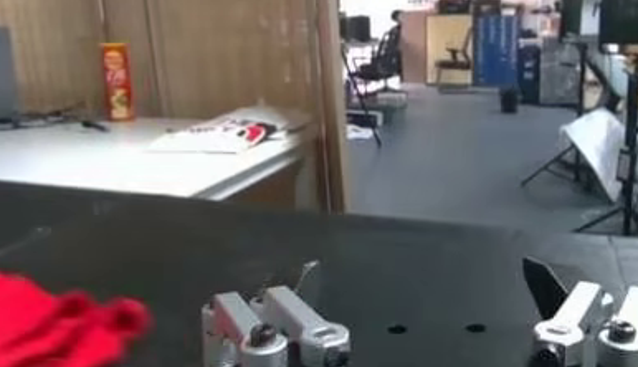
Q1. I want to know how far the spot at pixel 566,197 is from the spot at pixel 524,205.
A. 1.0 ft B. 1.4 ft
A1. A. 1.0 ft

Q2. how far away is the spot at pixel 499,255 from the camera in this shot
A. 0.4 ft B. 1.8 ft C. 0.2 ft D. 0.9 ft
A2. B. 1.8 ft

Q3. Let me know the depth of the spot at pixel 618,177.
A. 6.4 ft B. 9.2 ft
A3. B. 9.2 ft

